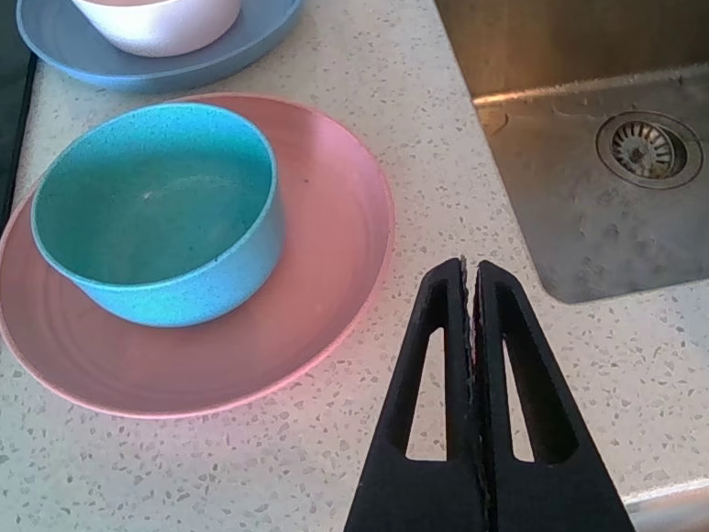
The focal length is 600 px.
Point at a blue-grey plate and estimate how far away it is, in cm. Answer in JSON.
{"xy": [59, 35], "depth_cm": 39.9}
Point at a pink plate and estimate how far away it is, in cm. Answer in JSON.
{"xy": [140, 371], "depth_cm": 29.5}
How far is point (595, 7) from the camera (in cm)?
63.4
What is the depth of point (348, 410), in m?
0.286
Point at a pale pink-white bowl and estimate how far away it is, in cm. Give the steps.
Location: (160, 12)
Endpoints: (83, 13), (238, 13)
Span in pixels = 238 - 83 = 155 px
Actual span ≈ 9.7 cm
Depth = focal length · actual span / span in pixels = 600 · 9.7 / 155 = 37.5 cm
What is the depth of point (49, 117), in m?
0.387
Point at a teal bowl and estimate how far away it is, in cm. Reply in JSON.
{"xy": [157, 202], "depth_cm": 33.3}
